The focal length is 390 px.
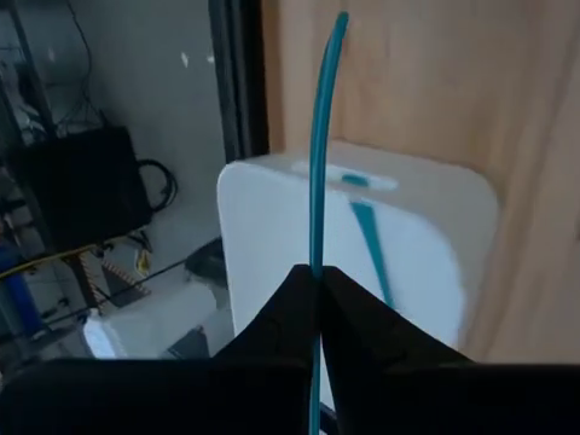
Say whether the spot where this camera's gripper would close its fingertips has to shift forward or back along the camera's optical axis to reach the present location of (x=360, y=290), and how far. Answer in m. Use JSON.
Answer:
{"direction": "back", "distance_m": 0.021}

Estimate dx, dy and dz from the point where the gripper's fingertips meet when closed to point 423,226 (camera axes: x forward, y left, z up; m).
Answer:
(0.041, -0.042, 0.017)

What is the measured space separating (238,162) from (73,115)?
2.616m

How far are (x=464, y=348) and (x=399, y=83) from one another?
0.171 m

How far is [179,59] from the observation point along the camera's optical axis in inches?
65.18

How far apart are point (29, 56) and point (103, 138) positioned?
83.8 cm

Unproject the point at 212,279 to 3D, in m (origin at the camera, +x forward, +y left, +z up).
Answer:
(2.147, 0.430, -0.343)

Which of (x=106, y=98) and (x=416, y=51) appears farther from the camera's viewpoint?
(x=106, y=98)

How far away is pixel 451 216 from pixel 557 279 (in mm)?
83

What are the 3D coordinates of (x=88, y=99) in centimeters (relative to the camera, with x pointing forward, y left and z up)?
(234.4, 121.8, 71.2)

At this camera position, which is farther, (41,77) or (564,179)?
(41,77)

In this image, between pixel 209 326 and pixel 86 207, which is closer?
pixel 86 207

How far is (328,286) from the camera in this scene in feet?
0.298

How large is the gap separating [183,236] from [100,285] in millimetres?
1851

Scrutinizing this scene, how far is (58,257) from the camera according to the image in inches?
77.91

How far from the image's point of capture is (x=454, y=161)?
21.2cm

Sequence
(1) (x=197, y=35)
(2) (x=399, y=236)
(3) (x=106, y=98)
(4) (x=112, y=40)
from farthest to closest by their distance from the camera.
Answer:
(3) (x=106, y=98) → (4) (x=112, y=40) → (1) (x=197, y=35) → (2) (x=399, y=236)

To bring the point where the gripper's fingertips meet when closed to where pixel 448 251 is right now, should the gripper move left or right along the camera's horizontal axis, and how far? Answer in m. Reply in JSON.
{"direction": "right", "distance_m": 0.051}

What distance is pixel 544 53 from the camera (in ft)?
0.556

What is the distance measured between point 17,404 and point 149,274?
2.893m

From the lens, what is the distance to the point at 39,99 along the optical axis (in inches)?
87.15

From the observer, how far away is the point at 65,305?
14.021 ft

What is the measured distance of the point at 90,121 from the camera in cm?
238.1

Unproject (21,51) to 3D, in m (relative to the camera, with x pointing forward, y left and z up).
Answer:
(2.189, 1.527, 0.943)

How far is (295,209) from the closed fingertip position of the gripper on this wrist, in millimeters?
91

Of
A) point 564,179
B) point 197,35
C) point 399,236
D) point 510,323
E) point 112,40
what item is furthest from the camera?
point 112,40

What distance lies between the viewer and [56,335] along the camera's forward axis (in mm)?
4125
